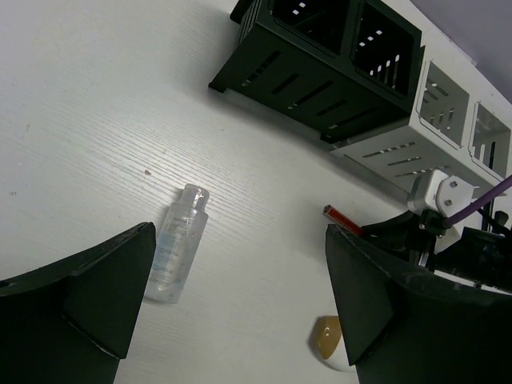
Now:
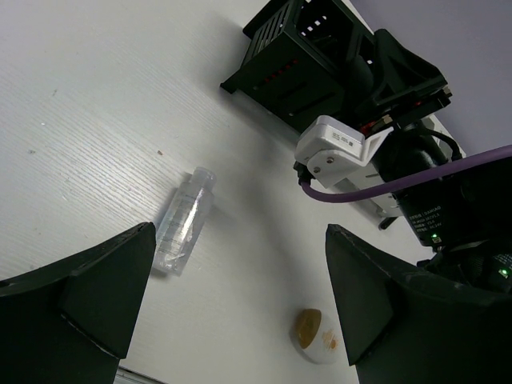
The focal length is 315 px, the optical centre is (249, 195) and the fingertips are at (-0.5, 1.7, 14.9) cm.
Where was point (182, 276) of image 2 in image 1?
[179, 301]
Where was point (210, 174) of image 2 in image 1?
[201, 190]
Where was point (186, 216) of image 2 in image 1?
[176, 242]
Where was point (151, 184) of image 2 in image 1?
[141, 207]
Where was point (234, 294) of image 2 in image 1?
[242, 309]
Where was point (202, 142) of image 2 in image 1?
[194, 153]
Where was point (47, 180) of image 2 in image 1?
[32, 219]
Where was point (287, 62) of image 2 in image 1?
[271, 53]
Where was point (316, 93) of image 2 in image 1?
[311, 83]
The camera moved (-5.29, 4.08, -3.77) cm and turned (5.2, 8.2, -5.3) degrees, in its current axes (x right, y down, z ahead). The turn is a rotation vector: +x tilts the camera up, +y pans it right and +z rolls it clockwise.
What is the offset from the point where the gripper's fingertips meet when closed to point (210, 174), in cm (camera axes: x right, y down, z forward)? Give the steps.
Same point in image 1: (201, 190)
Lens distortion: small
Without the rotation = (201, 190) rotated by (-5.2, -8.2, 5.3) degrees = (153, 212)
Parallax in x = 153 - 210 = -57 px
Pixels from centre = 153 - 249 = -96 px
Depth = (focal length * move right - pixels from centre * move ahead) / parallax = (315 * (-5.29) - (-96) * (-3.77)) / (-57) = (-1666.35 - 361.92) / (-57) = -2028.27 / (-57) = 35.6 cm
Right of the camera = (x - centre x) * depth / focal length = (210 - 249) * 35.6 / 315 = -4.4 cm
Down from the camera = (y - centre y) * depth / focal length = (174 - 195) * 35.6 / 315 = -2.4 cm
Offset = (right, down, depth) - fingertips = (-4.4, -2.4, 35.6) - (-0.5, 1.7, 14.9) = (-3.9, -4.1, 20.7) cm
Between the fingers? no
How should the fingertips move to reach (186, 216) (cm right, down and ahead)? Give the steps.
Same point in image 1: (176, 242)
Lens distortion: small
Without the rotation = (176, 242) rotated by (-5.2, -8.2, 5.3) degrees = (119, 265)
Parallax in x = 119 - 186 = -67 px
Pixels from centre = 119 - 249 = -130 px
Depth = (focal length * move right - pixels from centre * move ahead) / parallax = (315 * (-5.29) - (-130) * (-3.77)) / (-67) = (-1666.35 - 490.1) / (-67) = -2156.45 / (-67) = 32.2 cm
Right of the camera = (x - centre x) * depth / focal length = (186 - 249) * 32.2 / 315 = -6.4 cm
Down from the camera = (y - centre y) * depth / focal length = (216 - 195) * 32.2 / 315 = 2.1 cm
Offset = (right, down, depth) - fingertips = (-6.4, 2.1, 32.2) - (-0.5, 1.7, 14.9) = (-5.9, 0.4, 17.3) cm
Between the fingers? no
